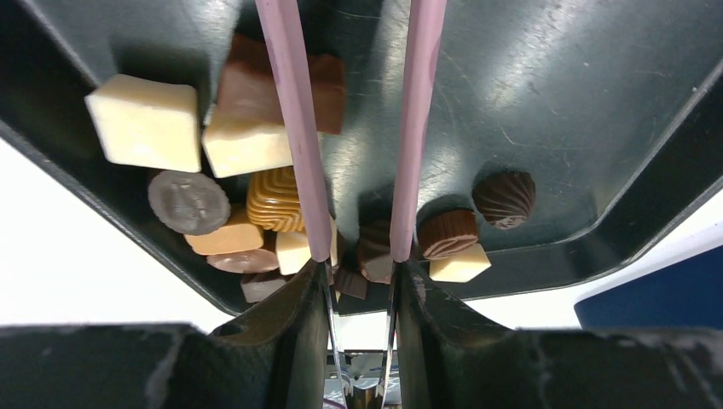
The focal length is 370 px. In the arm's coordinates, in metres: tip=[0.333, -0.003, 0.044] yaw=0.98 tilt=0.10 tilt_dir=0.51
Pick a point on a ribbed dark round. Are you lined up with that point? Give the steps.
Ribbed dark round: pixel (504, 198)
Going straight down, the gripper lands at: (355, 188)
Error right in the image ≈ 0.067 m
Error up in the image ≈ -0.002 m
Image right, in the arm's axes = (cos(yaw), sin(yaw)) = (cos(0.98), sin(0.98)) = (0.557, 0.830)
Image up, in the arm's axes = (-sin(yaw), cos(yaw)) = (-0.830, 0.557)
Move = error right × image right + error up × image up = 0.067 × (0.557, 0.830) + (-0.002) × (-0.830, 0.557) = (0.039, 0.054) m
New position = tip + move = (0.333, -0.003) + (0.039, 0.054) = (0.372, 0.051) m
Length of the move = √(0.039² + 0.054²) = 0.067 m
Lined up (within 0.02 m)? 0.067 ≥ 0.02, so no
